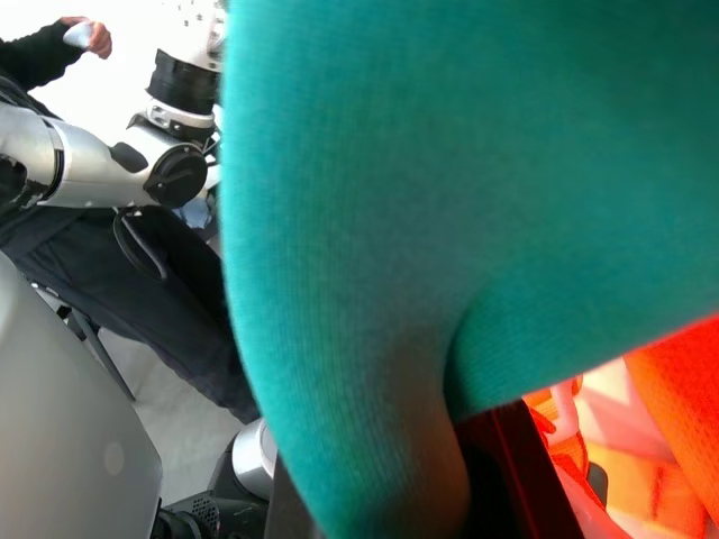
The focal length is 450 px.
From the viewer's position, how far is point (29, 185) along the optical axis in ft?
0.979

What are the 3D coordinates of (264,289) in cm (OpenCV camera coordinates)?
(-1.0, 0.2, 5.0)

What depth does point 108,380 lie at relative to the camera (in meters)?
0.226

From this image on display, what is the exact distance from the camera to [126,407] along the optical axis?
22.8 centimetres

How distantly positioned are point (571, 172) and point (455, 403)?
33 mm

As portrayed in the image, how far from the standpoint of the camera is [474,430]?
0.213ft

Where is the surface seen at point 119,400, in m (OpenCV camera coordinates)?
(-0.120, 0.067, 0.225)

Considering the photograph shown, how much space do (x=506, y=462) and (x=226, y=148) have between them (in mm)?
55

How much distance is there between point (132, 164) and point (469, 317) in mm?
354

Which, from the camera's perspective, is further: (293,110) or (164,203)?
(164,203)

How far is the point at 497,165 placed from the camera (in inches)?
1.99

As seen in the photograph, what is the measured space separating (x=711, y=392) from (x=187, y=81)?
37.4 centimetres

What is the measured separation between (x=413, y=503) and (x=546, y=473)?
0.064 feet

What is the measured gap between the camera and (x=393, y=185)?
0.160 ft

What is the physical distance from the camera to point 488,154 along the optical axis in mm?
50

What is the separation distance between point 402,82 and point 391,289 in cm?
2.3

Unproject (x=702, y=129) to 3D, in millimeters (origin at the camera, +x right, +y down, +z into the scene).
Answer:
(40, -16, 51)

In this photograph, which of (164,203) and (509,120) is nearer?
(509,120)

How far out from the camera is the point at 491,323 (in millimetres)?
57

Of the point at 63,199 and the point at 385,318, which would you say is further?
the point at 63,199

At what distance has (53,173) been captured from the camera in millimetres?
308
